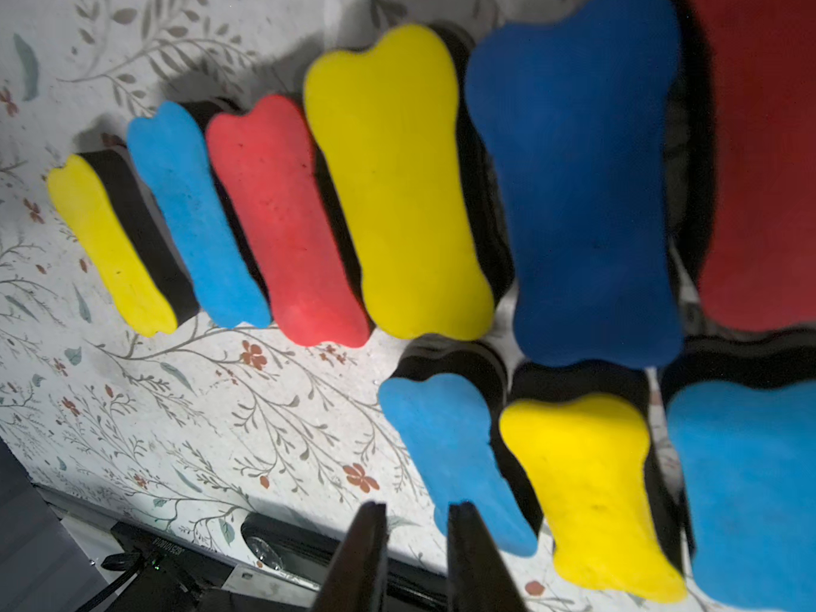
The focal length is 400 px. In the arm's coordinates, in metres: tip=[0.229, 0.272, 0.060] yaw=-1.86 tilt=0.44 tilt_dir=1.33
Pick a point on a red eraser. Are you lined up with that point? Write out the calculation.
Red eraser: pixel (261, 147)
Going straight down, the gripper lands at: (469, 423)
Offset right in the picture ~ -0.061 m
Offset up in the picture ~ 0.072 m
Picture right, in the arm's axes = (cos(yaw), sin(yaw)) = (cos(-1.86), sin(-1.86)) = (-0.285, -0.958)
Picture up, in the arm's axes = (-sin(yaw), cos(yaw)) = (0.958, -0.285)
Move = offset right * picture right + offset up * picture up = -0.061 * (-0.285, -0.958) + 0.072 * (0.958, -0.285) = (0.086, 0.038) m
Goal = tip + move = (0.229, 0.272) + (0.086, 0.038) = (0.315, 0.310) m
Distance to move = sqrt(0.086**2 + 0.038**2) = 0.094 m
Lined up (within 0.02 m)? 0.094 >= 0.02, so no
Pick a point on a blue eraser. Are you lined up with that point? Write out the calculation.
Blue eraser: pixel (567, 85)
Going straight down, the gripper lands at: (469, 423)
Offset right in the picture ~ 0.015 m
Offset up in the picture ~ 0.087 m
Picture right, in the arm's axes = (cos(yaw), sin(yaw)) = (cos(-1.86), sin(-1.86)) = (-0.285, -0.958)
Picture up, in the arm's axes = (-sin(yaw), cos(yaw)) = (0.958, -0.285)
Move = offset right * picture right + offset up * picture up = 0.015 * (-0.285, -0.958) + 0.087 * (0.958, -0.285) = (0.079, -0.039) m
Goal = tip + move = (0.229, 0.272) + (0.079, -0.039) = (0.308, 0.233) m
Distance to move = sqrt(0.079**2 + (-0.039)**2) = 0.088 m
Lined up (within 0.02 m)? 0.088 >= 0.02, so no
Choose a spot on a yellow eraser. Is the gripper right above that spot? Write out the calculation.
Yellow eraser: pixel (380, 98)
Going straight down, the gripper lands at: (469, 423)
Offset right in the picture ~ -0.024 m
Offset up in the picture ~ 0.084 m
Picture right, in the arm's axes = (cos(yaw), sin(yaw)) = (cos(-1.86), sin(-1.86)) = (-0.285, -0.958)
Picture up, in the arm's axes = (-sin(yaw), cos(yaw)) = (0.958, -0.285)
Move = offset right * picture right + offset up * picture up = -0.024 * (-0.285, -0.958) + 0.084 * (0.958, -0.285) = (0.087, -0.001) m
Goal = tip + move = (0.229, 0.272) + (0.087, -0.001) = (0.316, 0.271) m
Distance to move = sqrt(0.087**2 + (-0.001)**2) = 0.087 m
Lined up (within 0.02 m)? 0.087 >= 0.02, so no
